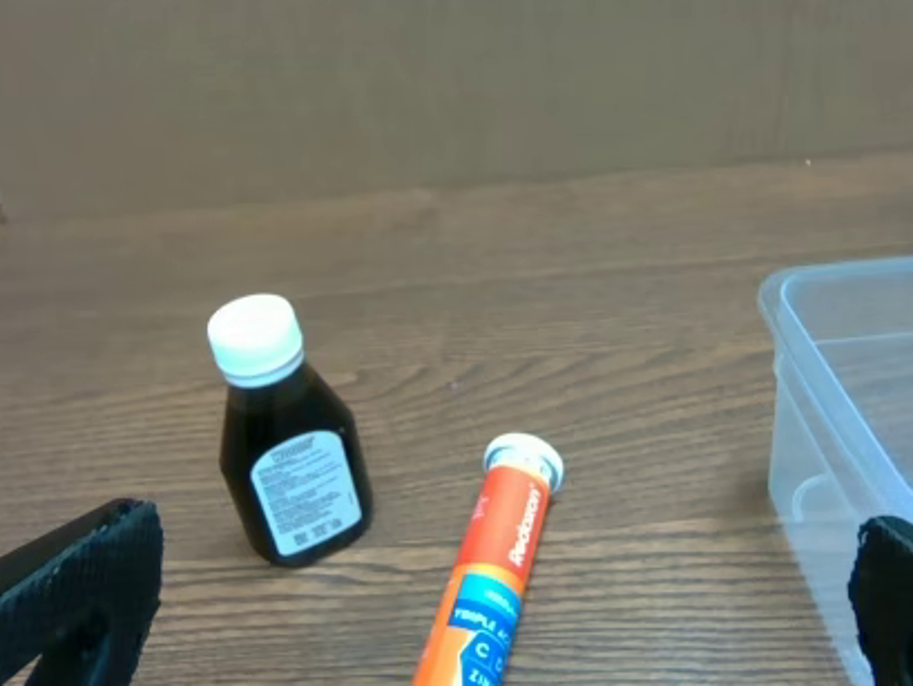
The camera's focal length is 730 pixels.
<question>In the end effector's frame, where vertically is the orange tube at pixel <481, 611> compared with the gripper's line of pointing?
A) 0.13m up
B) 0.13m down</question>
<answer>B</answer>
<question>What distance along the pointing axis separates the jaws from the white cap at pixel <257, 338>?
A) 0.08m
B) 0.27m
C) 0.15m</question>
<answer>C</answer>
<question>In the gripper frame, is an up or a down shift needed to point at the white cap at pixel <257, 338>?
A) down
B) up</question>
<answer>A</answer>
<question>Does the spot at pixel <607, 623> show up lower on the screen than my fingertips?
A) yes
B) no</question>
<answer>A</answer>
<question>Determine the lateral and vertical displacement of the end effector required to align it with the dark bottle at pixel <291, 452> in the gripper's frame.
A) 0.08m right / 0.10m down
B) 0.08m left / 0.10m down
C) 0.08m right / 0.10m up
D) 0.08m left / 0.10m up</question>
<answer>B</answer>
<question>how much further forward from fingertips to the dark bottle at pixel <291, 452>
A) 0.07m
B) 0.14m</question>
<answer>B</answer>
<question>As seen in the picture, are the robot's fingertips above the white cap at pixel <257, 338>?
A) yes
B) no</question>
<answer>B</answer>
